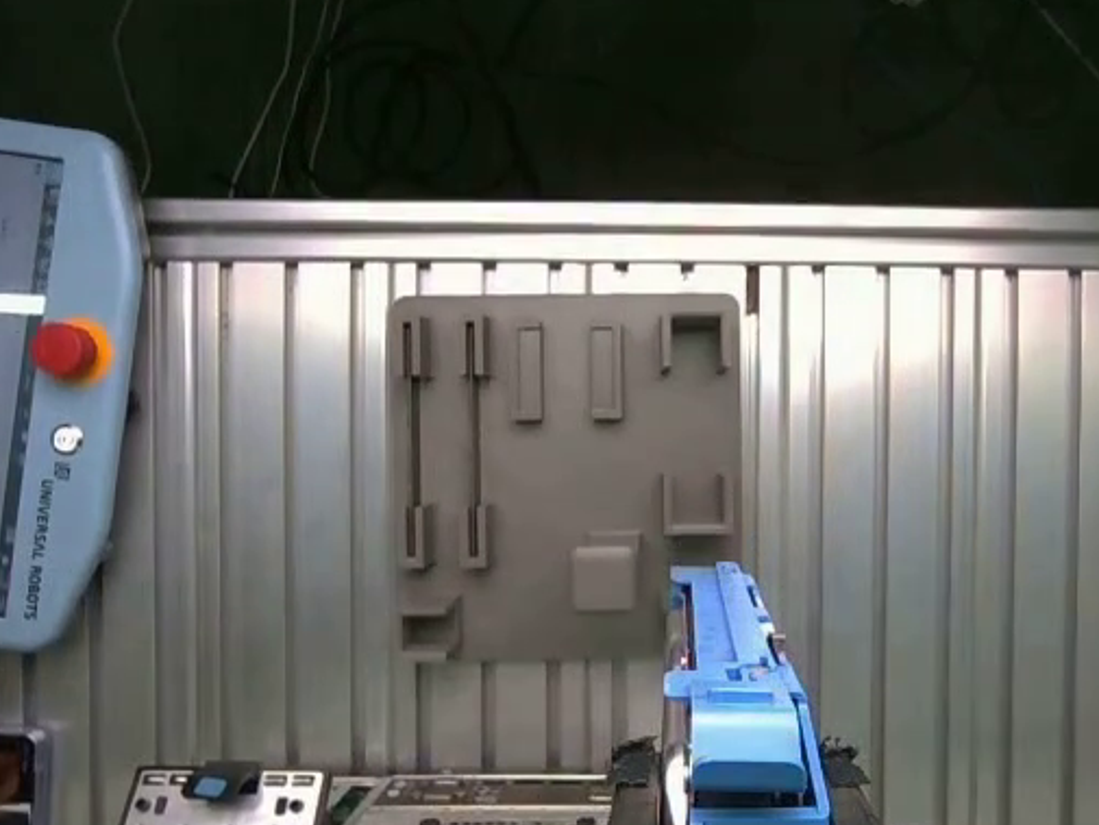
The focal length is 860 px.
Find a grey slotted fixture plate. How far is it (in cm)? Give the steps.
Location: (566, 427)
Endpoints: (563, 298), (566, 659)
Apparent span = √((566 − 563)² + (659 − 298)²) = 361 px
Actual span ≈ 21.6 cm
Distance = focal length × actual span / apparent span = 860 × 21.6 / 361 = 51.5 cm
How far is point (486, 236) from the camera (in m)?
0.521
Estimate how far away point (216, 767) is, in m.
0.393
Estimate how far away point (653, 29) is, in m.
1.337
